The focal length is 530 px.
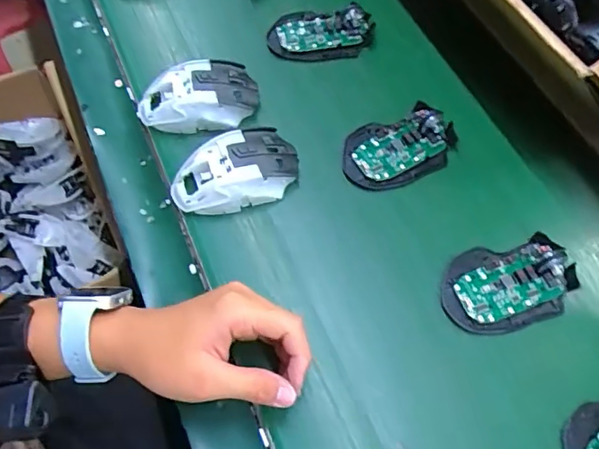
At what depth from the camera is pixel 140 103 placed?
516 millimetres

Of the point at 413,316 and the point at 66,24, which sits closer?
the point at 413,316

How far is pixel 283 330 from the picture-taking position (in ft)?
1.122

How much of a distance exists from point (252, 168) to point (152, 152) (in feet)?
0.353

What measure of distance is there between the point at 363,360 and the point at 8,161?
662mm

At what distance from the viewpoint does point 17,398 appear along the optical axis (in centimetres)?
34.1

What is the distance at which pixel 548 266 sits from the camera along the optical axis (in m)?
0.435

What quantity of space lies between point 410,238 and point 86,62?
38.1 centimetres

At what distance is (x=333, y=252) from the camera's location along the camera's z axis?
0.460 metres

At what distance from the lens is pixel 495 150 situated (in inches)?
20.26

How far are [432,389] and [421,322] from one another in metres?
0.053

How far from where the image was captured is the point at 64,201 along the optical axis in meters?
0.804

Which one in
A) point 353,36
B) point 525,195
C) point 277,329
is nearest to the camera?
point 277,329

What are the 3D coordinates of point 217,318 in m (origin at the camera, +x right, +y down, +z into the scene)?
(-0.052, 0.060, 0.338)

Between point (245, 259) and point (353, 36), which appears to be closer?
point (245, 259)

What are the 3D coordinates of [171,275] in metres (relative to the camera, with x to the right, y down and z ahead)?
(-0.106, 0.042, 0.435)

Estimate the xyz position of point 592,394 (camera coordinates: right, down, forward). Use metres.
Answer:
(0.224, 0.130, 0.400)

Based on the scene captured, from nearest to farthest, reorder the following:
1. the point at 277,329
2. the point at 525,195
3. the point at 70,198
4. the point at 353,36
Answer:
the point at 277,329
the point at 525,195
the point at 353,36
the point at 70,198

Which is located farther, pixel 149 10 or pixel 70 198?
pixel 70 198

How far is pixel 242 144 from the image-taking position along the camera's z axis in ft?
1.507

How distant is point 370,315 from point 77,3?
47.4cm

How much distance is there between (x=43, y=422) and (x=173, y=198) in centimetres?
20.3

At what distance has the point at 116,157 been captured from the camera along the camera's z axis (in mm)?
490
